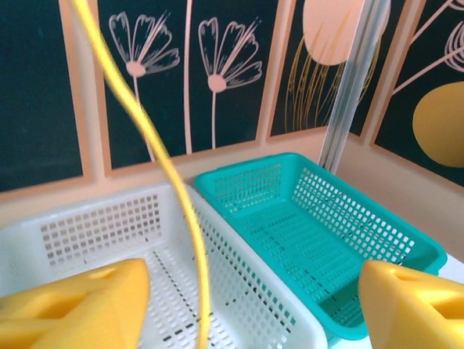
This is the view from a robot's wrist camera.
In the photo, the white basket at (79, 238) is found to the left of the gripper.
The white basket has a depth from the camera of 0.443 m.
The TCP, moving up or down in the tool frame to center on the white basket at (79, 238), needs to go 0.223 m down.
